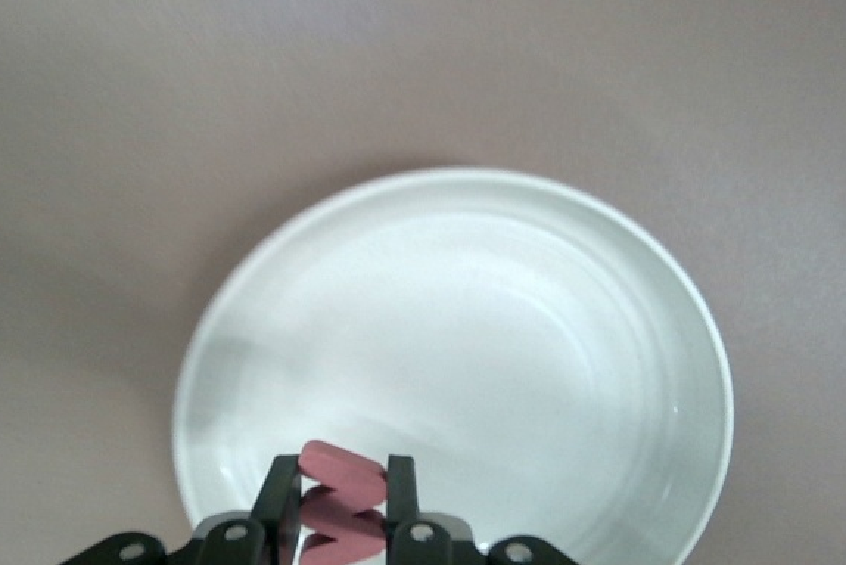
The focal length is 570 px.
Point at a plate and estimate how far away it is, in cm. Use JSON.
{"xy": [484, 323], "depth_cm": 21.2}
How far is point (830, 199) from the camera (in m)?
0.211
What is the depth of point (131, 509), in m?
0.233
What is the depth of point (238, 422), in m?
0.214
